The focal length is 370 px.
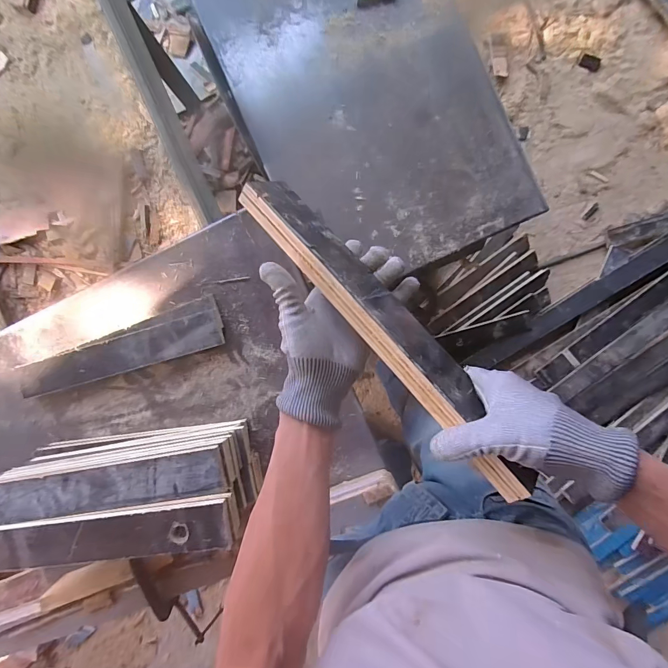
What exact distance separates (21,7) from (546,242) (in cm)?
152.1

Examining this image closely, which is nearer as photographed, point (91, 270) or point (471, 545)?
point (471, 545)

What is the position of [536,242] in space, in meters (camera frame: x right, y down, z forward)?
(0.696, -0.316, 1.320)

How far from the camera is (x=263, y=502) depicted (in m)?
0.352

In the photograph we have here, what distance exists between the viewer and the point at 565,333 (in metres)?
1.292

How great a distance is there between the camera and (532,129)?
1289 mm

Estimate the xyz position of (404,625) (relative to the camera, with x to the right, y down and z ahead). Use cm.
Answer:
(5.1, 21.8, 27.6)

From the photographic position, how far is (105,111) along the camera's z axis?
714 millimetres

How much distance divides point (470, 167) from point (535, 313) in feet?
2.874

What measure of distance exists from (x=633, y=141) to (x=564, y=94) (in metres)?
0.270

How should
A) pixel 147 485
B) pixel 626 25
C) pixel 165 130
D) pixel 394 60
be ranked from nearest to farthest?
pixel 147 485 → pixel 394 60 → pixel 165 130 → pixel 626 25

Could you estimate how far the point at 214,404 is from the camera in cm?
66.5

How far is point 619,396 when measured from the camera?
1290 mm

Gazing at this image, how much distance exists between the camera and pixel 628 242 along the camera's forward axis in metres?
1.269

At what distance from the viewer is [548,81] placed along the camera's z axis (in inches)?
50.13

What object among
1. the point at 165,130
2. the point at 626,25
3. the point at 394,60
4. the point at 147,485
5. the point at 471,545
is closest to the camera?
the point at 471,545

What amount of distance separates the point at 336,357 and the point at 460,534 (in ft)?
0.739

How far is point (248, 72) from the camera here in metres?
0.616

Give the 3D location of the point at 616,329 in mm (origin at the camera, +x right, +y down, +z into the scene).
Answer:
(915, -13, 1256)

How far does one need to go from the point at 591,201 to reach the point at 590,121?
25.9 centimetres

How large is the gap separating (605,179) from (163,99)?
136.9cm

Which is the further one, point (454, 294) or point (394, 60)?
point (454, 294)

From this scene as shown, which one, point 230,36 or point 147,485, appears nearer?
point 147,485
